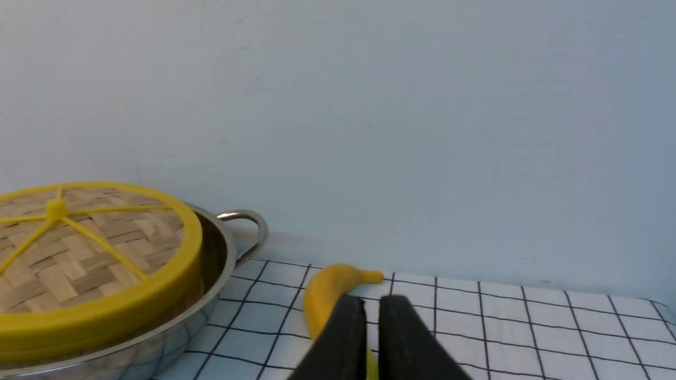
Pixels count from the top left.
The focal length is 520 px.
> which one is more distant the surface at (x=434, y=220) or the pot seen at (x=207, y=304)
The surface at (x=434, y=220).
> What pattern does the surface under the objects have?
It has a grid of white tiles separated by dark lines.
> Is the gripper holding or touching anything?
The gripper overlaps the yellow, banana-shaped object in the view, but it isn't clear whether it is touching or holding it.
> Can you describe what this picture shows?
A dark gripper is in front of a yellow, banana-shaped object on a white tiled surface, with a woven item with a yellow rim in a metal pan to the left and a plain pale wall behind.
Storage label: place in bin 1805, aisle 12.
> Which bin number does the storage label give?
The label gives bin 1805.
